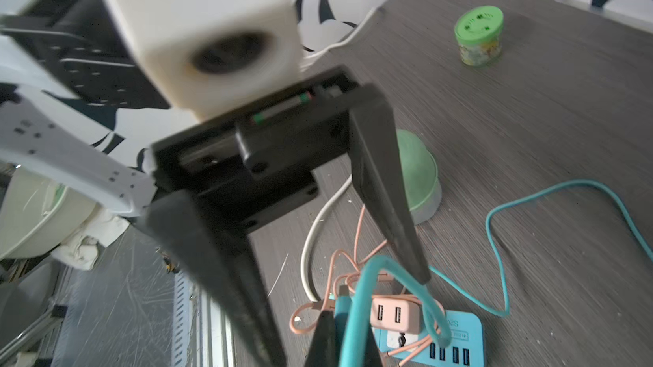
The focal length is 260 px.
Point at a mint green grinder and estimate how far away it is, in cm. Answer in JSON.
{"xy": [418, 162], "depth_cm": 28.1}
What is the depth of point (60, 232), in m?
0.673
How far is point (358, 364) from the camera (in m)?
0.063
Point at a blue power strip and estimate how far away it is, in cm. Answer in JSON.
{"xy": [463, 358], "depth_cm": 24.9}
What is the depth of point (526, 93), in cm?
37.8
